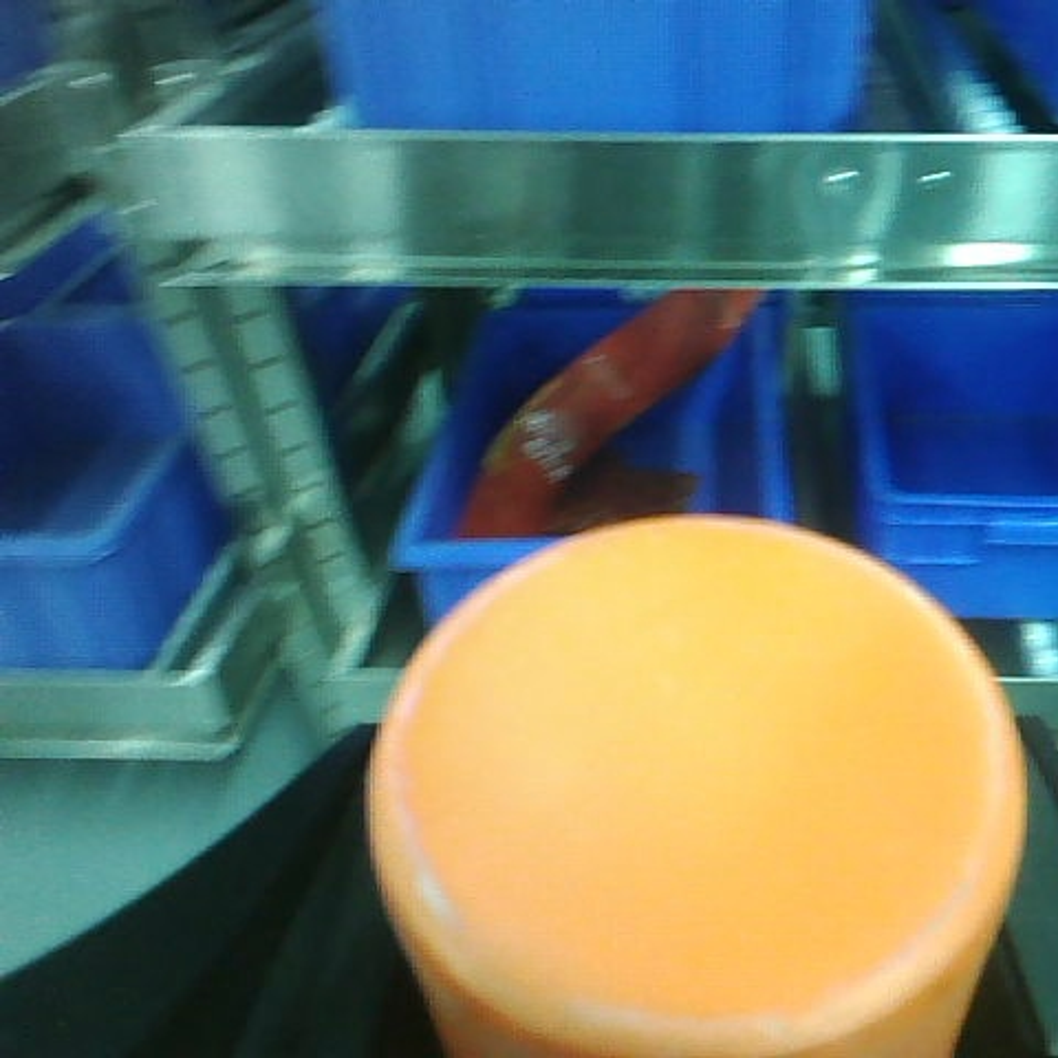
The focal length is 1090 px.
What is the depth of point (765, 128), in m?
0.664
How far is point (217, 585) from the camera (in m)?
1.157
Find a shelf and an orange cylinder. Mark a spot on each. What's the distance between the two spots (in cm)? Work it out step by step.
Shelf: at (662, 201), depth ~ 67.2 cm
Orange cylinder: at (693, 772), depth ~ 8.0 cm
Offset in the image plane ~ 19.2 cm
Depth offset = 67.2 - 8.0 = 59.2 cm
Total distance = sqrt(offset in the image plane**2 + depth offset**2) = sqrt(19.2**2 + 59.2**2) = 62.2 cm
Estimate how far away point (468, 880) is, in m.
0.074
